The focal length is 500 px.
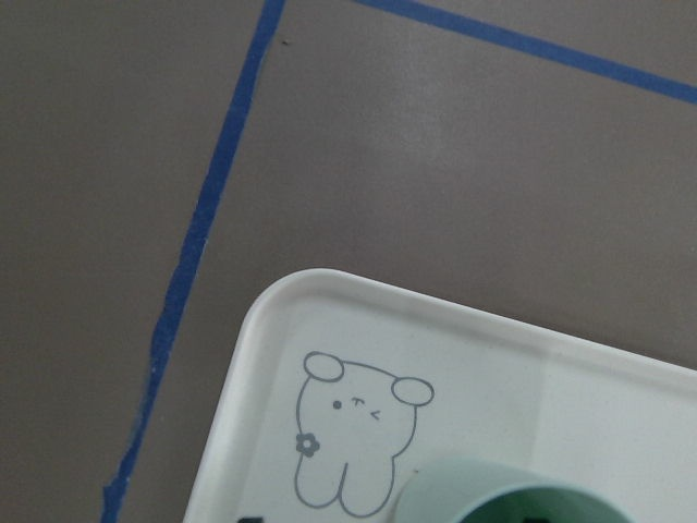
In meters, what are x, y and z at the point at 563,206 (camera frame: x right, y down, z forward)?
(0.112, -0.028, 0.261)

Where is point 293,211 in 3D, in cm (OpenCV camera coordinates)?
(-2.7, -2.4, 24.8)

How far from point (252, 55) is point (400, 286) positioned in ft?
0.462

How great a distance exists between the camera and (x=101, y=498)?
0.219 meters

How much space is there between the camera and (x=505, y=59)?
0.272 m

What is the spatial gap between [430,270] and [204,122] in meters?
0.135

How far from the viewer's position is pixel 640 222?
0.263 meters

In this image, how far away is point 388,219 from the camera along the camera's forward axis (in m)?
0.251

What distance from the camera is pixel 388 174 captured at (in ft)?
0.837

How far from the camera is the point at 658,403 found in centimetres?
24.4

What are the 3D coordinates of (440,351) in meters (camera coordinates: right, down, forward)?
(0.044, 0.044, 0.239)

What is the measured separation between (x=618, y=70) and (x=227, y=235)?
23.0 centimetres

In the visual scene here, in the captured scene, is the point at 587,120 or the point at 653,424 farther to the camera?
the point at 587,120

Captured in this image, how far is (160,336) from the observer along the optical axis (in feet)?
0.762

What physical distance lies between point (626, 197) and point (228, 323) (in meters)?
0.215

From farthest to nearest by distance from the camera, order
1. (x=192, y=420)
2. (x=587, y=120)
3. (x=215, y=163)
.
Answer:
(x=587, y=120), (x=215, y=163), (x=192, y=420)

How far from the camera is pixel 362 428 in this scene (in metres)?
0.230

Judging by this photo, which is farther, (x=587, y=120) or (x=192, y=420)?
(x=587, y=120)

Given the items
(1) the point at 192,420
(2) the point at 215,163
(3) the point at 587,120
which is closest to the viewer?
(1) the point at 192,420

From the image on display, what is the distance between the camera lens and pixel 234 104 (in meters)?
0.254

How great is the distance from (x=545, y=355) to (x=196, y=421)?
0.167 m

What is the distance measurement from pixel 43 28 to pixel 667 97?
1.089 ft

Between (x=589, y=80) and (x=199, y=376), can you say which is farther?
(x=589, y=80)
